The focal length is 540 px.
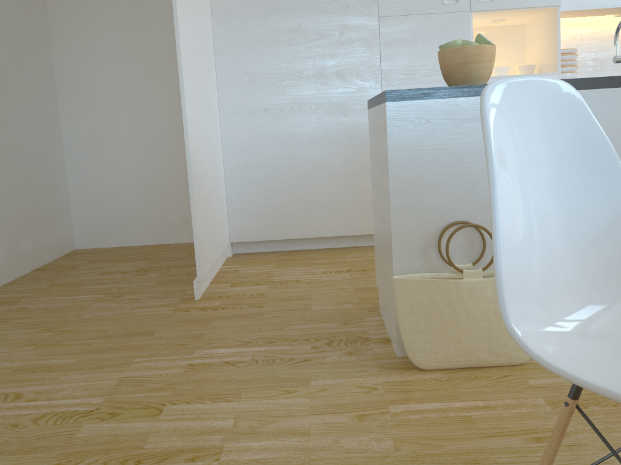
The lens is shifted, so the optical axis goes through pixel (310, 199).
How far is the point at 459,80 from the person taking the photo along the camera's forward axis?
1920 millimetres

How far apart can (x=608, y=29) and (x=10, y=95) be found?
434cm

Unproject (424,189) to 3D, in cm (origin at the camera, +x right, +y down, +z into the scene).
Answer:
(40, -3, 186)

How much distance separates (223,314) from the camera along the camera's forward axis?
2.52 meters

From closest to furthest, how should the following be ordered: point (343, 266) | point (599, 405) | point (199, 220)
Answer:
point (599, 405) → point (199, 220) → point (343, 266)

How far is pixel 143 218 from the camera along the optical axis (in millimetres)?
4316

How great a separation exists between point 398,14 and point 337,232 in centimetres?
151

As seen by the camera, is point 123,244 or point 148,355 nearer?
point 148,355

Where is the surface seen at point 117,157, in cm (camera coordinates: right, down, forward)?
(-153, -33, 426)

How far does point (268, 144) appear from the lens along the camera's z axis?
3.64 m

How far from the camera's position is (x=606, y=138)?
1.02 m

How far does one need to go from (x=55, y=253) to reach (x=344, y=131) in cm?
234

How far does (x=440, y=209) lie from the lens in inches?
73.7

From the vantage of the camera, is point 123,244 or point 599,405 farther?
point 123,244

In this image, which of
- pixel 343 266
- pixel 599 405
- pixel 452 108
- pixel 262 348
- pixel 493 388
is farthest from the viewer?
pixel 343 266

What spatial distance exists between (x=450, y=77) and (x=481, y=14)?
6.51 ft

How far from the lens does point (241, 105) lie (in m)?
3.61

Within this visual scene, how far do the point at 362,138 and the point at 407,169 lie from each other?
180cm

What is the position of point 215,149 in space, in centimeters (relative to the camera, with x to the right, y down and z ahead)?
(-60, -31, 340)

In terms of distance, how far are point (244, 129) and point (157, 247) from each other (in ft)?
4.20

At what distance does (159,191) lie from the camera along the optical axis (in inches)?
169

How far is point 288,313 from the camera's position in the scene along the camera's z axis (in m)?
2.47

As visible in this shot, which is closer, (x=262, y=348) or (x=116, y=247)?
(x=262, y=348)
